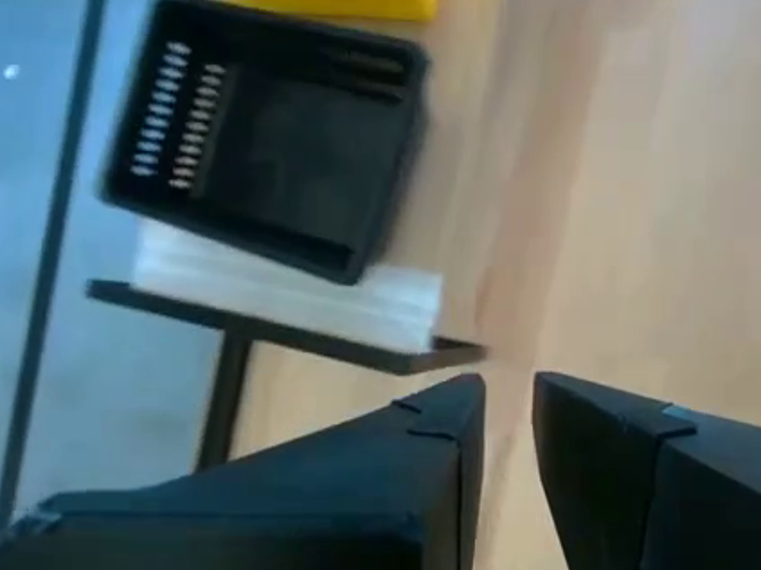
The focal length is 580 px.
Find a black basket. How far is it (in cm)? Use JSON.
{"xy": [268, 139], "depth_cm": 34.3}
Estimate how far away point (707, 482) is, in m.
0.055
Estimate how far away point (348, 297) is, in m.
0.333
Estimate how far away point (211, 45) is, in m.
0.333
